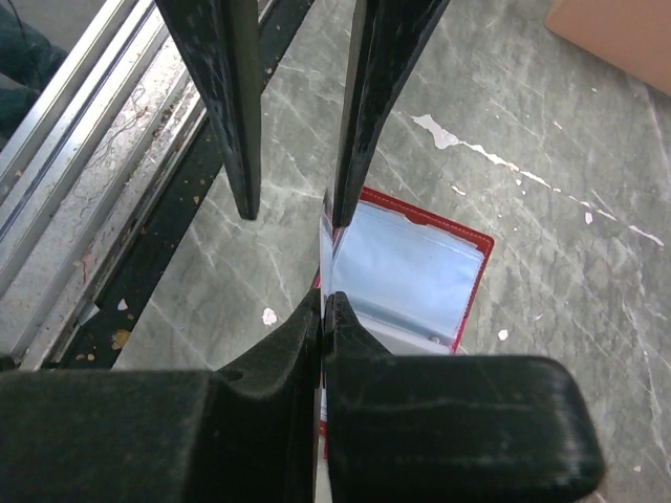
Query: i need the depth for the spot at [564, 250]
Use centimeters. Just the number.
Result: 29.9
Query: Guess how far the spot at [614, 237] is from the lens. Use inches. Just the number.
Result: 12.1
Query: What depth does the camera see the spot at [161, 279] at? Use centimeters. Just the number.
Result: 26.0
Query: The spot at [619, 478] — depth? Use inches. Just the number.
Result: 11.0
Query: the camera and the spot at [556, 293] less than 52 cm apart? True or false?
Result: True
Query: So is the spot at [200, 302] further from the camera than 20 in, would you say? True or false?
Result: False
